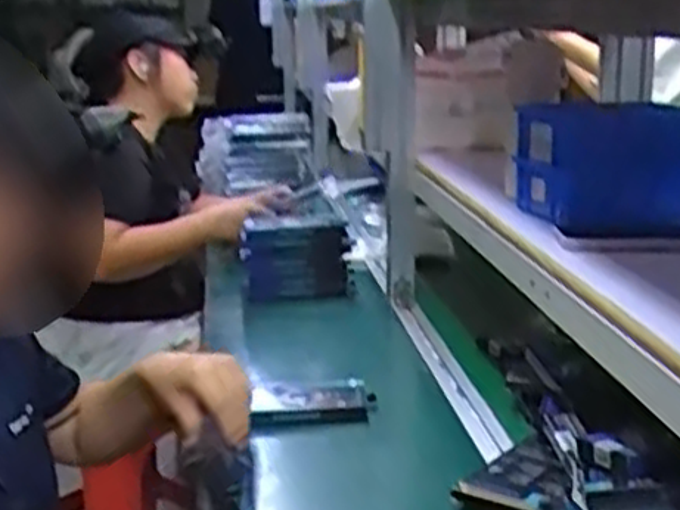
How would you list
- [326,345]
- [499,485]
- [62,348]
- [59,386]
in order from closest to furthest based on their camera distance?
[499,485] → [59,386] → [326,345] → [62,348]

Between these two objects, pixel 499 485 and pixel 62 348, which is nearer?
pixel 499 485

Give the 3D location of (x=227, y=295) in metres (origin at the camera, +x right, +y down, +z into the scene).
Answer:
(-0.183, 0.066, 1.610)

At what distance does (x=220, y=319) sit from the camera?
153.2 cm

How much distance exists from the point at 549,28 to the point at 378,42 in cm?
66.0

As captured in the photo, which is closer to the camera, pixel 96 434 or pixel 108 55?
pixel 96 434

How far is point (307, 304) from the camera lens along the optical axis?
1605 millimetres

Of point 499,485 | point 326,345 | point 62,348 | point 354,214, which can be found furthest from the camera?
point 354,214

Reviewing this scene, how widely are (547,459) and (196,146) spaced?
1.246 m

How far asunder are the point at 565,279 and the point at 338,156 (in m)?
1.501

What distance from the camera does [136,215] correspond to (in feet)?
5.529

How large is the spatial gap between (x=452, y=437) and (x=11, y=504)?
0.734 metres

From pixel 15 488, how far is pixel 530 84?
2.313 ft

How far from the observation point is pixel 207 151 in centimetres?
205.5

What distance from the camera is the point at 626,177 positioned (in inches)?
42.02

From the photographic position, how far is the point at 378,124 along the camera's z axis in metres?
1.474

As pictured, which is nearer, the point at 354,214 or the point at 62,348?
the point at 62,348

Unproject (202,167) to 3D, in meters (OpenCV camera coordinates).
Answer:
(-0.281, -0.180, 2.026)

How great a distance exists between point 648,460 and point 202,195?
138.3 cm

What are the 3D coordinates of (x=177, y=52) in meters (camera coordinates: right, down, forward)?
(-0.301, -0.376, 1.836)

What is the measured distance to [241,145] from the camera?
6.688 feet

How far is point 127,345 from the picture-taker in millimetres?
1781

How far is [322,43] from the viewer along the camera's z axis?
2.416 meters
